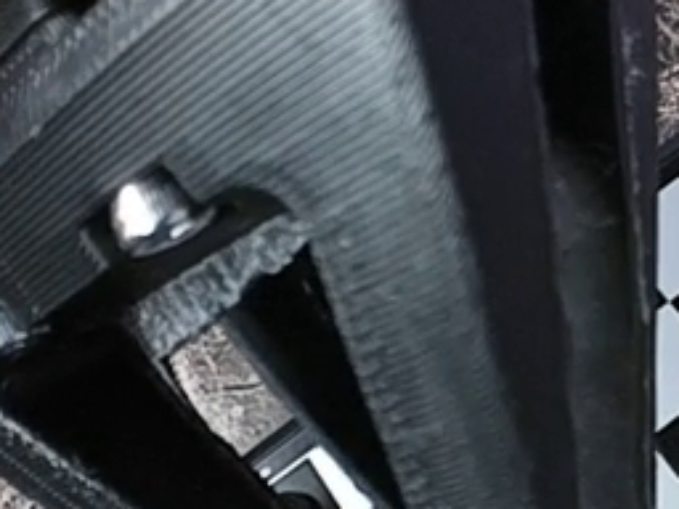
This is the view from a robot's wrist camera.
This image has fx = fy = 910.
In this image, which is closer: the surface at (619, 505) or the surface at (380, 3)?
the surface at (380, 3)
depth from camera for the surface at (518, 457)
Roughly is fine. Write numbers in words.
fifty-nine millimetres
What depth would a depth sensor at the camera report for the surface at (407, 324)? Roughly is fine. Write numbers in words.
fifty-five millimetres
